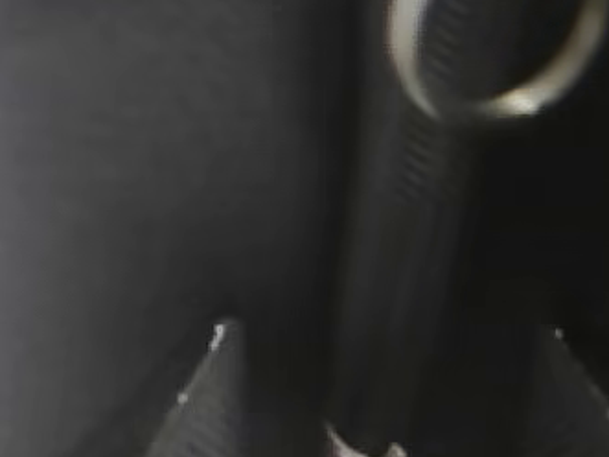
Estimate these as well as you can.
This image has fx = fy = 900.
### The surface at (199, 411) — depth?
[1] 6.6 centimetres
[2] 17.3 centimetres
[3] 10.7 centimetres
[3] 10.7 centimetres

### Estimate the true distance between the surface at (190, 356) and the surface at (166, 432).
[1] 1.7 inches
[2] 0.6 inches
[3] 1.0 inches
[2] 0.6 inches

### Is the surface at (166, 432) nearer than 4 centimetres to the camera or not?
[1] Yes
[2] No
[2] No

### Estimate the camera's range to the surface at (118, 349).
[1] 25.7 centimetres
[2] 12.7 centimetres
[2] 12.7 centimetres

